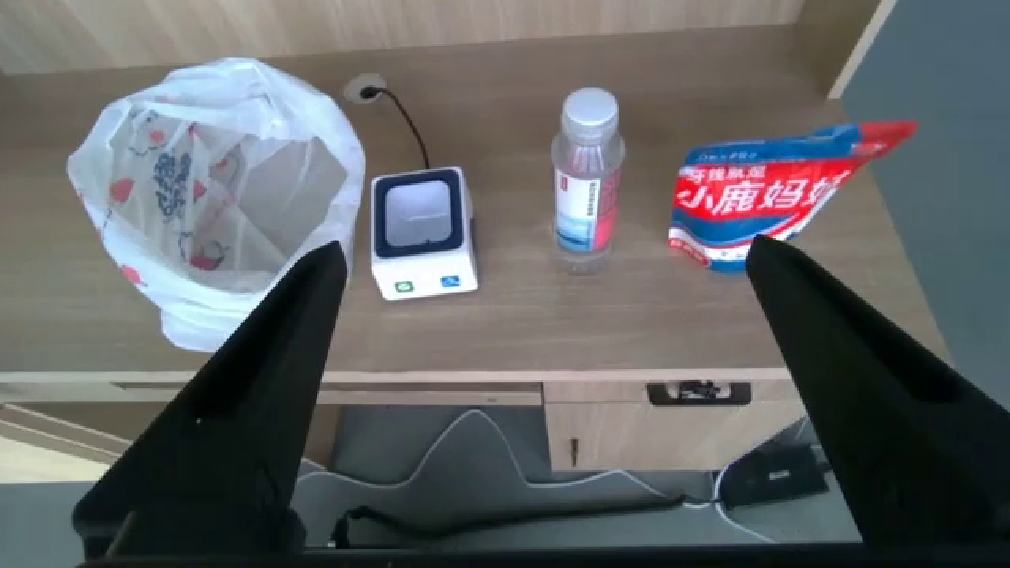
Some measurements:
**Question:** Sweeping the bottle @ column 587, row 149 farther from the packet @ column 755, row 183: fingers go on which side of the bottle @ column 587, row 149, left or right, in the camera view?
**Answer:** right

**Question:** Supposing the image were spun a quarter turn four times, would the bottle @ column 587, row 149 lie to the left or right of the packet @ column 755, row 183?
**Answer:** left

